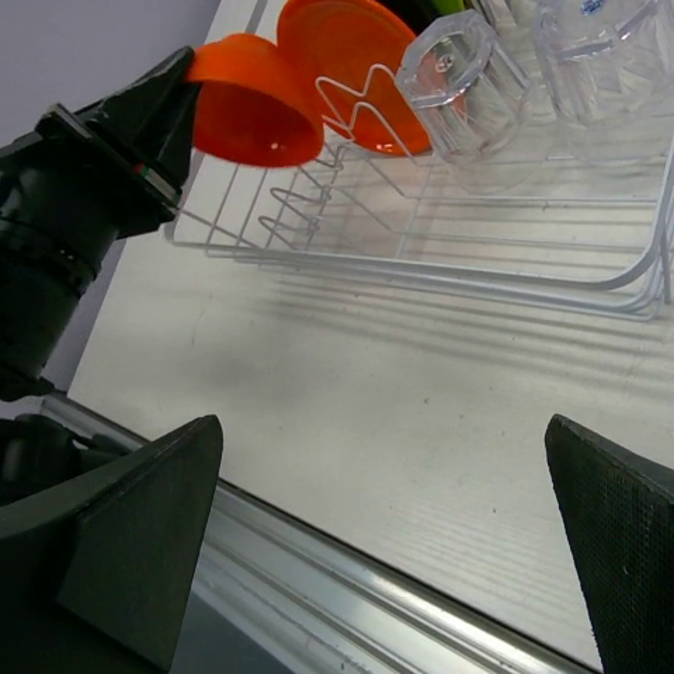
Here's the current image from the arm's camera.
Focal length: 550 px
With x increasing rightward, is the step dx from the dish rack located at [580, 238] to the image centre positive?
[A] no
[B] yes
[A] no
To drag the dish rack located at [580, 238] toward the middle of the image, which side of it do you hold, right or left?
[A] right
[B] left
[B] left
